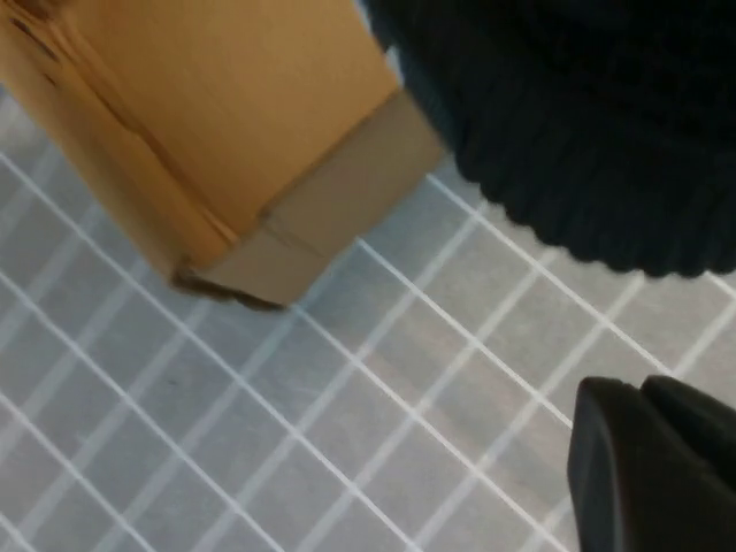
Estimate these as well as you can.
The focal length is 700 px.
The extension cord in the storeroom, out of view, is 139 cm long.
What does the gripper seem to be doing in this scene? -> Possibly moving a dark ribbed item
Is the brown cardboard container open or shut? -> Open
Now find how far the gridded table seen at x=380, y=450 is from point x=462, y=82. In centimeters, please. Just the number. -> 24.6
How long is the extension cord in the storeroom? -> The extension cord in the storeroom is 139 cm long.
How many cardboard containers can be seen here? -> Just one
